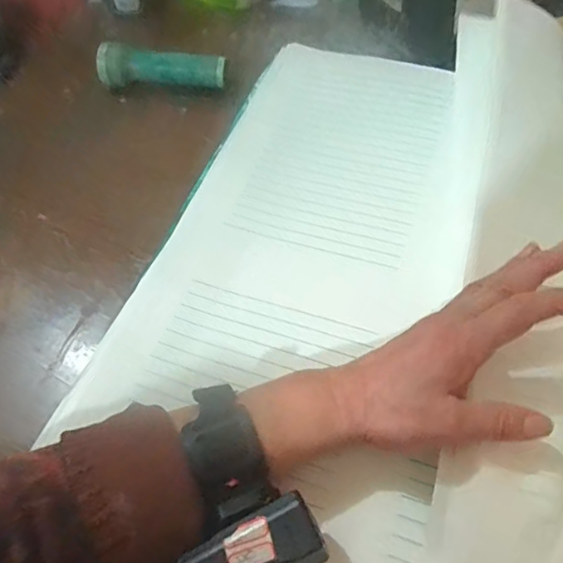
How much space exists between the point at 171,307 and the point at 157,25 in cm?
50.6

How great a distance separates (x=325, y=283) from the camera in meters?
0.398

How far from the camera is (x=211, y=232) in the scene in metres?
0.415

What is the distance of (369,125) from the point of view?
0.484m

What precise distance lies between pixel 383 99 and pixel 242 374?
0.292 meters

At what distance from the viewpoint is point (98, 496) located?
0.848 ft

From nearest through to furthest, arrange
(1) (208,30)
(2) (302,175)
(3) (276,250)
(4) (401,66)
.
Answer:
(3) (276,250), (2) (302,175), (4) (401,66), (1) (208,30)

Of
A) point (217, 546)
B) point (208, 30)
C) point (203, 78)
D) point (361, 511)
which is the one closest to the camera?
point (217, 546)

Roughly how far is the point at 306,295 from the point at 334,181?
11.3 cm

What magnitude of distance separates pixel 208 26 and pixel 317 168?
0.353 m

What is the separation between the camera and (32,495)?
0.261m

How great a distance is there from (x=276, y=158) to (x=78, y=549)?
326 millimetres

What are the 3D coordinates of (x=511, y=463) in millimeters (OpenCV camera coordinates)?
(119, 95, 283)

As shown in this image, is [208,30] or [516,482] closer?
[516,482]

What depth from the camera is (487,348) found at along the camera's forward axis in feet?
0.946

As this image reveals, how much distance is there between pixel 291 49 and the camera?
0.557 meters

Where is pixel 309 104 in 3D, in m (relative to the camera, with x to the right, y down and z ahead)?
(0.026, -0.163, 0.502)

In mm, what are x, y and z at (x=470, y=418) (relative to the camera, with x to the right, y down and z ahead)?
(98, 71, 284)

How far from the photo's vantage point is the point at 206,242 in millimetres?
411

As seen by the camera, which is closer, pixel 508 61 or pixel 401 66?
pixel 508 61

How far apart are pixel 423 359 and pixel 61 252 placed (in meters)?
0.372

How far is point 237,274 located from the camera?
0.399m

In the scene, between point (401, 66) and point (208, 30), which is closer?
point (401, 66)
